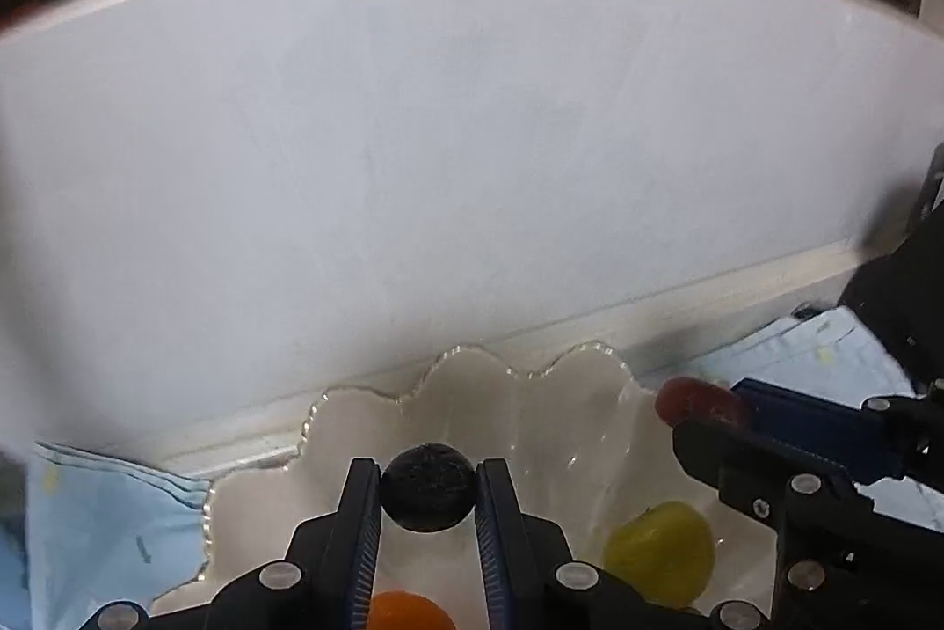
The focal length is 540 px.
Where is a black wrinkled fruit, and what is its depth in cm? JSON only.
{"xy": [431, 483], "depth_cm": 11.7}
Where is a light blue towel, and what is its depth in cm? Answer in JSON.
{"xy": [113, 531], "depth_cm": 22.2}
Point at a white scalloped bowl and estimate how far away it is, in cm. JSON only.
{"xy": [582, 439], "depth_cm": 24.4}
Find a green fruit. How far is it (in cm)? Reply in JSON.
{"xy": [664, 554], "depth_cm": 18.6}
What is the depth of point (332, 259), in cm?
20.9
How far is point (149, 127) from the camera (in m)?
0.151
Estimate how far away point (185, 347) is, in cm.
21.0
